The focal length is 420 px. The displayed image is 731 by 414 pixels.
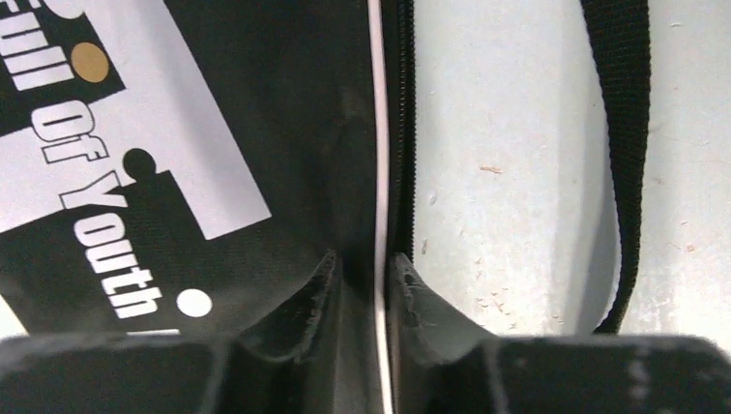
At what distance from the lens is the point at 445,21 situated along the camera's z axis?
0.129m

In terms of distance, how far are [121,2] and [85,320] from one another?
112 mm

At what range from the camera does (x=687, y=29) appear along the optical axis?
0.128m

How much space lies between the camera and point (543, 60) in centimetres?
13.2

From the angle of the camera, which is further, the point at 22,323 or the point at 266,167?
the point at 22,323

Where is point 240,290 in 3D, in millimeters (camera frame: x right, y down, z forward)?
(-45, 30, 149)

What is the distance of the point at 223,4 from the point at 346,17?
0.035m

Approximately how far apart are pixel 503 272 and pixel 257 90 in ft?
0.353

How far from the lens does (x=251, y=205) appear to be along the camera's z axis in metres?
0.139

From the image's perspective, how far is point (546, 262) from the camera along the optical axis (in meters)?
0.154

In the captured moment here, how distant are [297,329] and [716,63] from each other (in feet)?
0.502

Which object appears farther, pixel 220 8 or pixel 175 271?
pixel 175 271

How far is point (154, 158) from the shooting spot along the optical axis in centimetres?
13.5

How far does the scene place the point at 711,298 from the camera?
15.7 cm

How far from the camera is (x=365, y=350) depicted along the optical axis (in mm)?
154

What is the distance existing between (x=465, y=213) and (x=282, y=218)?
2.53 inches

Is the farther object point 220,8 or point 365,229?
point 365,229

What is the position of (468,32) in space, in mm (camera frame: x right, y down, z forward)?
(32, -55, 130)

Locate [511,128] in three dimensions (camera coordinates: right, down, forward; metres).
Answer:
(0.049, -0.027, 0.139)

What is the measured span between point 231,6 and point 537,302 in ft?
0.481

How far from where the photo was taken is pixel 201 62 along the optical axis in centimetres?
12.5
